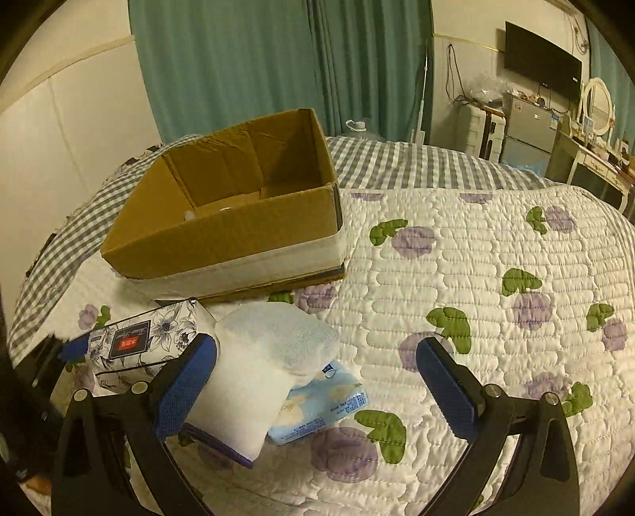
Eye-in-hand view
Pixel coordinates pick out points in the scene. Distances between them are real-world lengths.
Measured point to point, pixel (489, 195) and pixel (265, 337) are 0.297 m apart.
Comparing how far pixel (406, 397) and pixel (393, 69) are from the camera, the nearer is pixel (406, 397).
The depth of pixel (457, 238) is 0.222 m.
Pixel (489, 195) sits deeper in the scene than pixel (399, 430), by 0.107 m.
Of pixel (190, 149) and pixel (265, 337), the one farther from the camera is pixel (190, 149).
